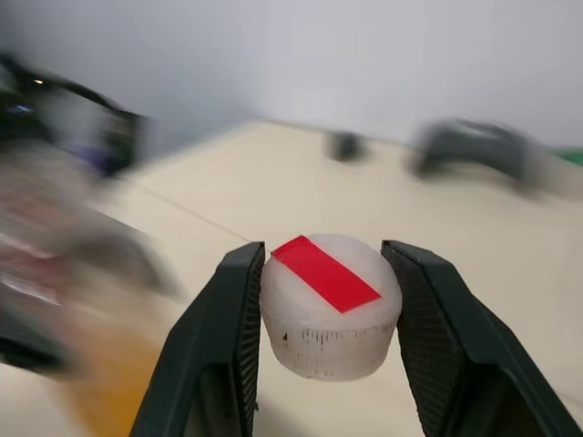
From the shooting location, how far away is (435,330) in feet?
0.22

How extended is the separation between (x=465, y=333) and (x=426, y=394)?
0.060 ft

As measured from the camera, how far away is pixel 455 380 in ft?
0.20

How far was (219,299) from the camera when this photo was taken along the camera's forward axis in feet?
0.23

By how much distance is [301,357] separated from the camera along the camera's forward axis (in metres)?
0.08

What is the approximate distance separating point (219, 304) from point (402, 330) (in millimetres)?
45

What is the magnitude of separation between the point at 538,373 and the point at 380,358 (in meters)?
0.03

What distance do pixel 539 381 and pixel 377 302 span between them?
0.099ft

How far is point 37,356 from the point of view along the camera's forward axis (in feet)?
0.38

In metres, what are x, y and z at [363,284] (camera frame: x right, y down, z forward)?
(0.017, 0.015, 0.079)

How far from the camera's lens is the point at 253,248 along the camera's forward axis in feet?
0.30

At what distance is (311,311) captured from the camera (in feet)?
0.25

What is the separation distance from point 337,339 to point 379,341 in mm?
11

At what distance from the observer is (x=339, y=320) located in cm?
7.4

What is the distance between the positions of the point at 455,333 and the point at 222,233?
406mm

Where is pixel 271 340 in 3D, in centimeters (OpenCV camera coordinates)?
(-0.3, 3.0, 8.6)

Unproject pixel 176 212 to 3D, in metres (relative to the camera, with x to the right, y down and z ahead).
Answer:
(-0.157, -0.007, 0.511)

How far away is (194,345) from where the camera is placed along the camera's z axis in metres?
0.06
